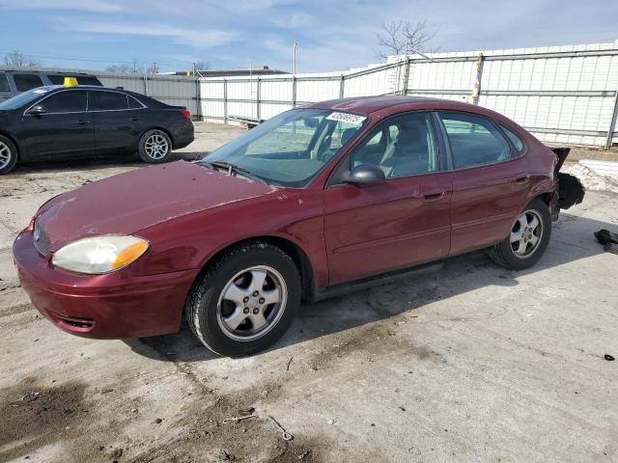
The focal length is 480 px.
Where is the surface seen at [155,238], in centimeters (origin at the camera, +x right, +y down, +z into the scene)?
(-84, 4, 262)

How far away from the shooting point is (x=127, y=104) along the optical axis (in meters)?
9.45

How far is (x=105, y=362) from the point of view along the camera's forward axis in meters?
2.95

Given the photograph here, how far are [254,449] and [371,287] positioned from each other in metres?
1.90

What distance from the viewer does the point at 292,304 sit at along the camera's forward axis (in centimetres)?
312

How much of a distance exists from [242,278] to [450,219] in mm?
1814

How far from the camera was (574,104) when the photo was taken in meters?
11.8

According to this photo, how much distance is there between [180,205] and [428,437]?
188cm

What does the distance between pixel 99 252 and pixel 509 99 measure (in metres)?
12.6

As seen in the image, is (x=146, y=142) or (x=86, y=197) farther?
(x=146, y=142)

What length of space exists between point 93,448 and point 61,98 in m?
8.05

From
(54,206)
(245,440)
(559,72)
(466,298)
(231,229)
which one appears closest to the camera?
(245,440)

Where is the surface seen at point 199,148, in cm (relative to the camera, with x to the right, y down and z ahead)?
(-312, -238, 1359)

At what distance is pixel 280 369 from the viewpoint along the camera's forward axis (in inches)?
115

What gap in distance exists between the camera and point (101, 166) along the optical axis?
9609 mm

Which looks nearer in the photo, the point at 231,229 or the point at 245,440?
the point at 245,440

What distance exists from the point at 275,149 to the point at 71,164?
749 cm

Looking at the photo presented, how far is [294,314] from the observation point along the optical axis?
125 inches

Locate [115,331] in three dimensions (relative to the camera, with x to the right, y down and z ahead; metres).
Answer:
(-1.07, 0.55, 2.64)

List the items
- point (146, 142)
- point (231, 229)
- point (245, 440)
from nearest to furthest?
point (245, 440), point (231, 229), point (146, 142)

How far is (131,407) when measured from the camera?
2545mm

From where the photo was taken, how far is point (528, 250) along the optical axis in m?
4.71

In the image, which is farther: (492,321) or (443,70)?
(443,70)
